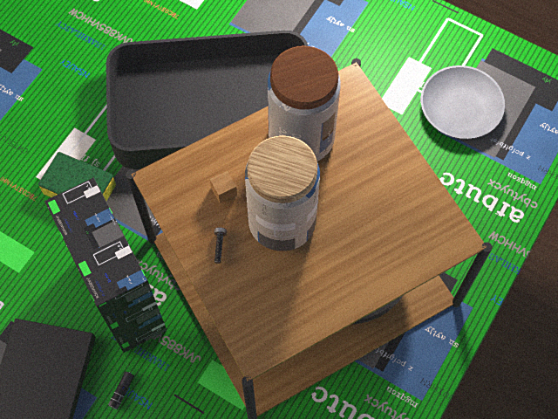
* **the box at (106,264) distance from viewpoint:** 1.1m
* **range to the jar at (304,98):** 1.0m
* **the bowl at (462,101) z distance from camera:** 1.4m
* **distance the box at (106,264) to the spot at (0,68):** 0.5m
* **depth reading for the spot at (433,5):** 1.5m
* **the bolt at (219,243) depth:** 1.1m
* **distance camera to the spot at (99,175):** 1.4m
